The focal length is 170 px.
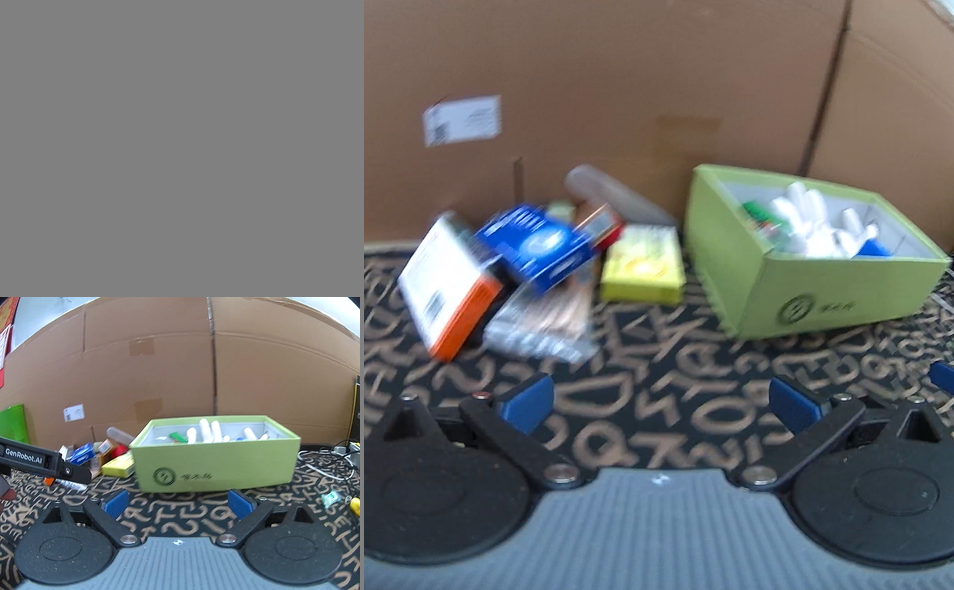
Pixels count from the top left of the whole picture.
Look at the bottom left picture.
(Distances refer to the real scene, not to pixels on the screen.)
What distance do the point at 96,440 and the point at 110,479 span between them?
175 mm

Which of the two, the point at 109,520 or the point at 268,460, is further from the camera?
the point at 268,460

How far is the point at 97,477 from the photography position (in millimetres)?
331

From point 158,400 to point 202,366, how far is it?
136mm

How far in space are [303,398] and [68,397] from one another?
0.672 metres

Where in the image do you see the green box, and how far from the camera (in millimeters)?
(215,465), 249 millimeters

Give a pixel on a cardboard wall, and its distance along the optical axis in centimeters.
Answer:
(157,376), 37.3 centimeters

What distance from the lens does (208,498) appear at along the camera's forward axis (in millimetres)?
255

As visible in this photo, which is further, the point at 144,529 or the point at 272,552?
the point at 144,529

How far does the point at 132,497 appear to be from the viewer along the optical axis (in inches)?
10.52

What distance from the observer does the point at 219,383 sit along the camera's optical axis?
1.198 ft

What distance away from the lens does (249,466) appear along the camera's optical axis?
245 mm

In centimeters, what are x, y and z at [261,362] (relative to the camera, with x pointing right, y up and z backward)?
(20.7, 21.4, -33.2)

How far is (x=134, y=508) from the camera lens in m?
0.239

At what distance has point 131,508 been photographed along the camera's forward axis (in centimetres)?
23.8

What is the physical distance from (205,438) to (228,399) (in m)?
0.118

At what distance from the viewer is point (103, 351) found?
1.145 ft

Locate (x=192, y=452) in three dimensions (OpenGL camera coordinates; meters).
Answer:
(0.023, -0.004, -0.241)
